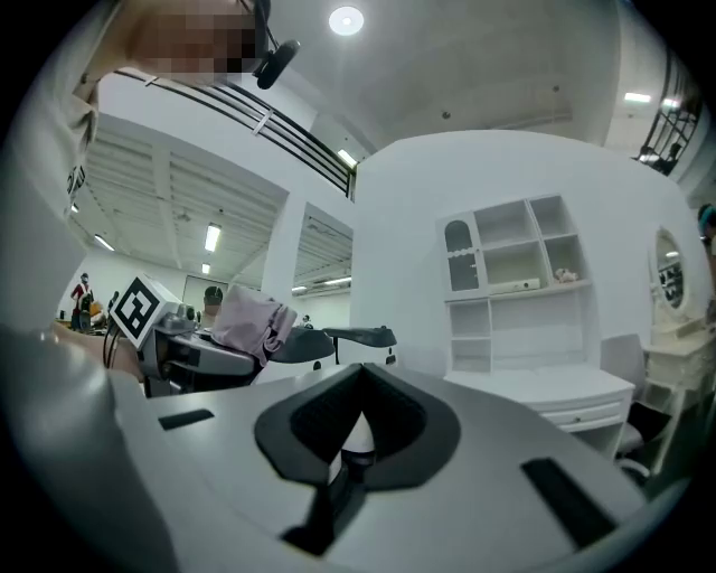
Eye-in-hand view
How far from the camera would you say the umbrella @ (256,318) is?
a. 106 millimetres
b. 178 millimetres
b.
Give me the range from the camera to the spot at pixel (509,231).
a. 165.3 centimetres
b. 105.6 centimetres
b.
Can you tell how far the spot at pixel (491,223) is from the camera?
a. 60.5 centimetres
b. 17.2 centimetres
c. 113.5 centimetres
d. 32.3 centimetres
c.
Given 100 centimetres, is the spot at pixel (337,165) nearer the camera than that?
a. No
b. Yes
a.
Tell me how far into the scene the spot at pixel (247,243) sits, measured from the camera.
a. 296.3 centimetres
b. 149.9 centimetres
a.
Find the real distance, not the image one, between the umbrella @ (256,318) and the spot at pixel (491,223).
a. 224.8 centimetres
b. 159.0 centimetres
b.
